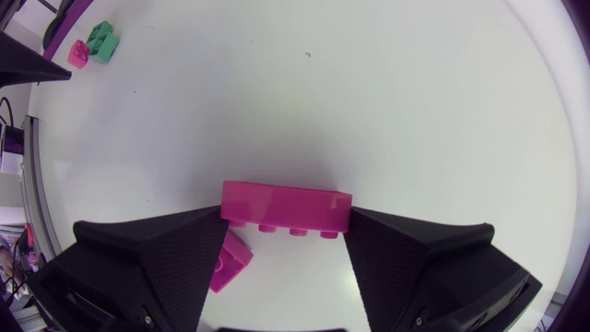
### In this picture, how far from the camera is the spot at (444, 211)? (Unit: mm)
117 millimetres

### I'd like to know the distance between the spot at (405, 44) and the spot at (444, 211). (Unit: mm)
134 millimetres

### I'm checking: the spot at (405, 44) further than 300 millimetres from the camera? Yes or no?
no

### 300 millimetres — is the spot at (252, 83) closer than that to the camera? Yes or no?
yes

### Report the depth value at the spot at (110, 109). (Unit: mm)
149 millimetres

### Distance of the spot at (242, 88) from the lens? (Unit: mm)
139 millimetres

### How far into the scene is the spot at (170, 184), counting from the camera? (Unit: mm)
134 millimetres

